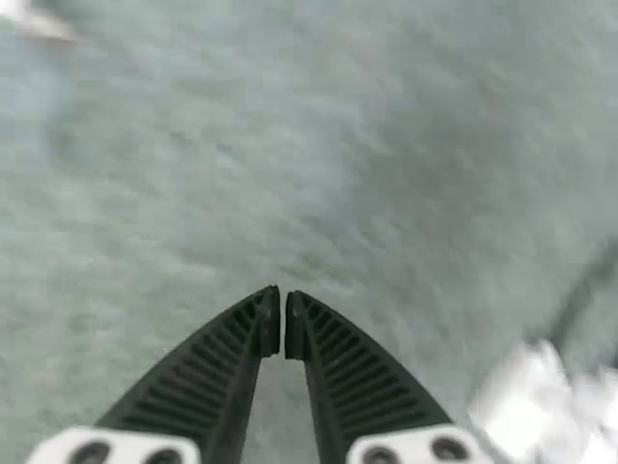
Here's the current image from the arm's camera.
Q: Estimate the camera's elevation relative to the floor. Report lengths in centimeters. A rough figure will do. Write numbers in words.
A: Twenty-one centimetres
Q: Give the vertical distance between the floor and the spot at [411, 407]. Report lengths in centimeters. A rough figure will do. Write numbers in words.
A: Fourteen centimetres
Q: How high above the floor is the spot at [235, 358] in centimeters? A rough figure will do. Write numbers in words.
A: Twelve centimetres
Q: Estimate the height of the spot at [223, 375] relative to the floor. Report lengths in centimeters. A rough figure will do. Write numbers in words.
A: Twelve centimetres
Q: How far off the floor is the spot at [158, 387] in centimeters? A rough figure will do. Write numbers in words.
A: Thirteen centimetres
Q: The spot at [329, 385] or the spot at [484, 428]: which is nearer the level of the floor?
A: The spot at [484, 428]
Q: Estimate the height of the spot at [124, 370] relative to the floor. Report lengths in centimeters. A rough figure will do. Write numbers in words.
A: Zero centimetres
